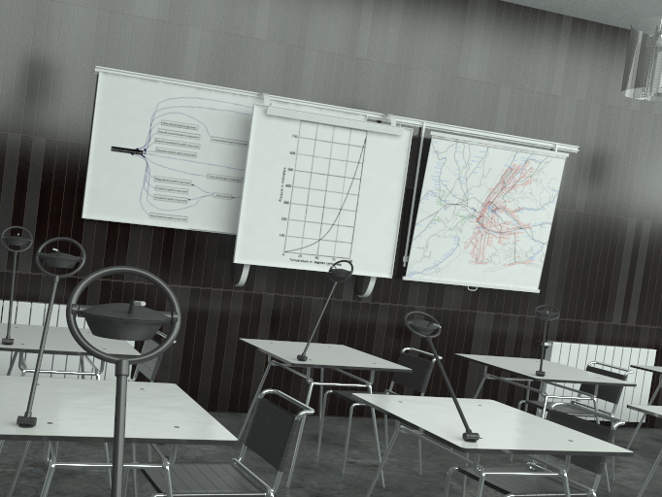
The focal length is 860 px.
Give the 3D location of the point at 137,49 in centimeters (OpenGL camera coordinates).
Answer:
(-129, 132, -572)

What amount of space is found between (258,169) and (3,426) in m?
3.65

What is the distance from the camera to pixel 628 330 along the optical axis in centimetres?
737

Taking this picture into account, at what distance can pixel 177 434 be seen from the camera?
8.24 feet

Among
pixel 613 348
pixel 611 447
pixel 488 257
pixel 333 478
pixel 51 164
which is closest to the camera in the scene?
pixel 611 447

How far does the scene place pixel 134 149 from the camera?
18.6 feet

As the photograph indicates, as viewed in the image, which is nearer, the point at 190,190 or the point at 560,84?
the point at 190,190

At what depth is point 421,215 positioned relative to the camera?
21.1 ft

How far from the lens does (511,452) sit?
2.87 m

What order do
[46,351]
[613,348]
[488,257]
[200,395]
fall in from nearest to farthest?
1. [46,351]
2. [200,395]
3. [488,257]
4. [613,348]

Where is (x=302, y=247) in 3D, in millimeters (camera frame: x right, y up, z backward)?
(-200, 9, -5966)

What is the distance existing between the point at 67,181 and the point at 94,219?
1.00 feet

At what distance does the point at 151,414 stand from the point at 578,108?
5270mm

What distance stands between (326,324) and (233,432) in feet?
3.93

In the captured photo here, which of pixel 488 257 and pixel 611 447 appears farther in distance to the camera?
pixel 488 257

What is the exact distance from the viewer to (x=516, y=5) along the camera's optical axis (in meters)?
6.83

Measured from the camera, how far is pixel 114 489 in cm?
103

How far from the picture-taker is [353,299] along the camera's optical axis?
6385 mm

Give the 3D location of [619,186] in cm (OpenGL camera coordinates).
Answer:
(235, 50, -725)

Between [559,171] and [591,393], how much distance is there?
194 centimetres

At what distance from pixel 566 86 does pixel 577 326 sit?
193 cm

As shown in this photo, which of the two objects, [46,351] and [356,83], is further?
[356,83]

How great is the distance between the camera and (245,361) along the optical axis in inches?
240
